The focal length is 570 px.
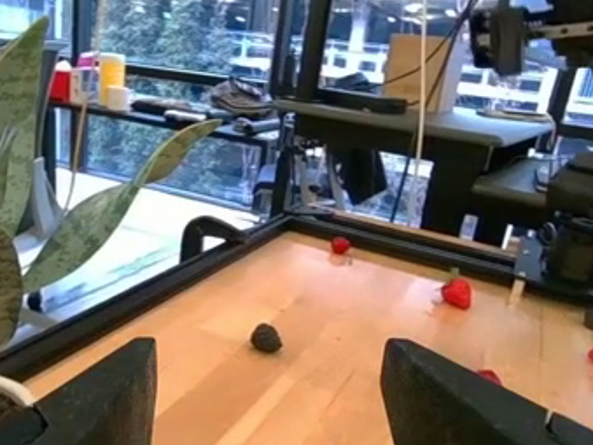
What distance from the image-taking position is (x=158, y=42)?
3.72m

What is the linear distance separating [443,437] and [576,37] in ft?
1.77

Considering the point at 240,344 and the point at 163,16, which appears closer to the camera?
the point at 240,344

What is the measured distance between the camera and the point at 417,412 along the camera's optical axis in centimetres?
9.0

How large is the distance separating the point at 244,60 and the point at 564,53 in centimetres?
321.0

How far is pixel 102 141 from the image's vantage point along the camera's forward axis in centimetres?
365.6

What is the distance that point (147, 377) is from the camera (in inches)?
3.54

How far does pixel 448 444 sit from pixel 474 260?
2.447 feet

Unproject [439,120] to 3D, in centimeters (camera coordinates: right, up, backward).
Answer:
(28.4, 20.5, -121.5)

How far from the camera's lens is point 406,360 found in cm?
9.4

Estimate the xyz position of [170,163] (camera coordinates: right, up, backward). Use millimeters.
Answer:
(-50, 23, -219)

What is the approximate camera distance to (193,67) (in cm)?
367.8

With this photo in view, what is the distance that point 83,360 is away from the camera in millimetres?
429

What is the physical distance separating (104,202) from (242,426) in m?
0.23

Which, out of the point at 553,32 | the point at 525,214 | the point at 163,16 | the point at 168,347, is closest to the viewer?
the point at 168,347

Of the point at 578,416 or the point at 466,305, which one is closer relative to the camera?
the point at 578,416

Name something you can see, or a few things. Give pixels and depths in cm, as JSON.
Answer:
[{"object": "dark berry", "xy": [265, 339], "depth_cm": 48.9}]

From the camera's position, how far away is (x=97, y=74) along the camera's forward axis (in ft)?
8.09
